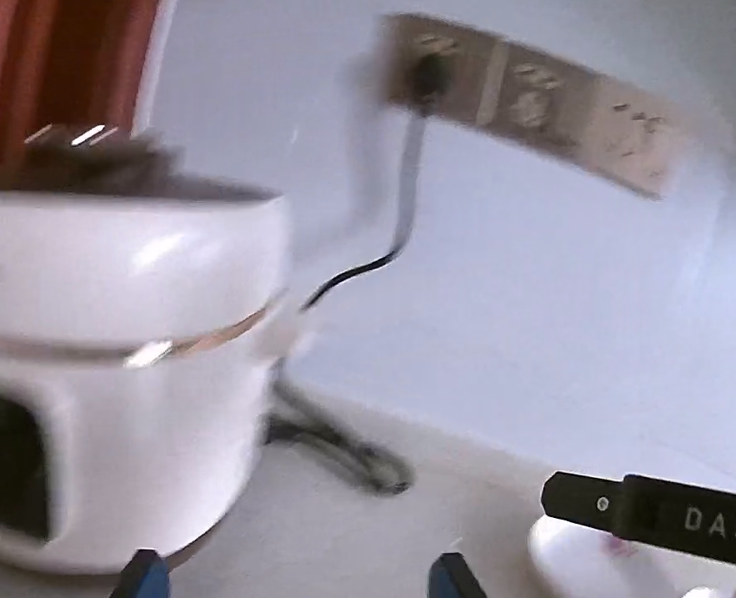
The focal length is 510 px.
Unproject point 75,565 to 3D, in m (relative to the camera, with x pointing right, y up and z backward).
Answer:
(-0.126, -0.111, -0.173)

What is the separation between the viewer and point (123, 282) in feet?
0.548

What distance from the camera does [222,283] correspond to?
21.0cm

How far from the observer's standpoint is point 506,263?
39.0 centimetres

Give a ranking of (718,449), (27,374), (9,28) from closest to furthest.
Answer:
(27,374), (9,28), (718,449)

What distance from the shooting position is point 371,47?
0.372 meters

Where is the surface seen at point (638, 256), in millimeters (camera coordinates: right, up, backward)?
(215, 45, -369)

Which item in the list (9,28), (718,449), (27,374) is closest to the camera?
(27,374)

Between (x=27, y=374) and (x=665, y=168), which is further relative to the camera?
(x=665, y=168)

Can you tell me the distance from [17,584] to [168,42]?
1.417ft

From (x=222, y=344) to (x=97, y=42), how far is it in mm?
326

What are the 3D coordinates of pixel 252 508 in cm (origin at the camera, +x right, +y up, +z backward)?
(-8.0, -14.5, -32.9)

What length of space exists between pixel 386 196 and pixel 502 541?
0.285 meters

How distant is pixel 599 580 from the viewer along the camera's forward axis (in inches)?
13.62

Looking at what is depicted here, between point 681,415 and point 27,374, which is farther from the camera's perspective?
point 681,415

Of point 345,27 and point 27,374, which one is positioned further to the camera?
point 345,27

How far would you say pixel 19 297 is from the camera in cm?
14.7

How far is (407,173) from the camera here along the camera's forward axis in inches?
15.32

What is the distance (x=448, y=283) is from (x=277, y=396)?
0.174 m

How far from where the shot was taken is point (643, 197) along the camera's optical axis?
35.8 centimetres

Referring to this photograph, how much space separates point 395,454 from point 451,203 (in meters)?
0.214

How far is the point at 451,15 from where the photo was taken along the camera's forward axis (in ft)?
1.163

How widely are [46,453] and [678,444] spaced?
47.2 centimetres
